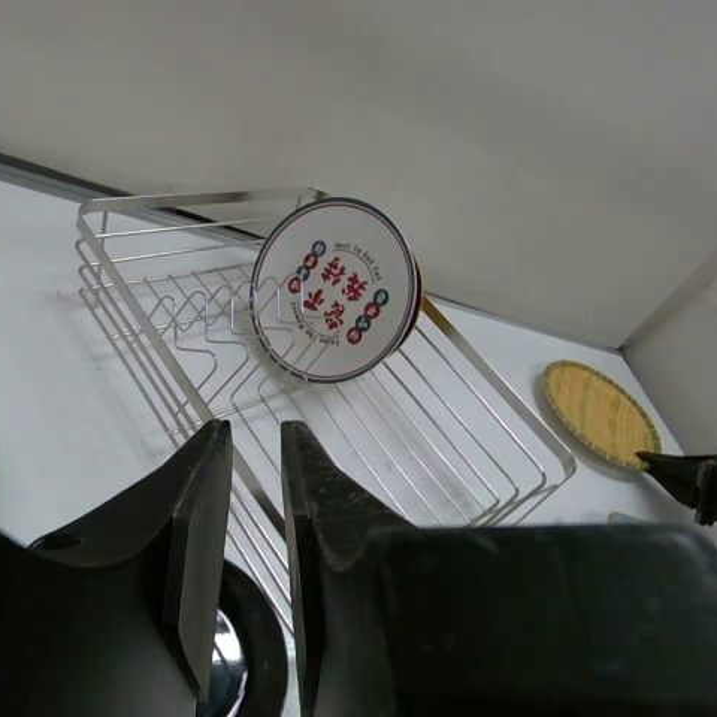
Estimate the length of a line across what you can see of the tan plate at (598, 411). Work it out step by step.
Physical size ≈ 15.8 cm
Opposite edges: (551, 364), (638, 450)
Size in the image = sqrt((638 - 551)^2 + (450 - 364)^2) = 122 px
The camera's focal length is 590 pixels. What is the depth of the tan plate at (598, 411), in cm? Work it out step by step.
Depth = focal length * physical size / size in the image = 590 * 15.8 / 122 = 76.4 cm
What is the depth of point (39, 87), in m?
0.606
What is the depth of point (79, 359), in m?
0.517
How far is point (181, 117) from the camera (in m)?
0.644
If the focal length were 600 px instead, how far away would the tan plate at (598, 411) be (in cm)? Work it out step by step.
Depth = focal length * physical size / size in the image = 600 * 15.8 / 122 = 77.7 cm
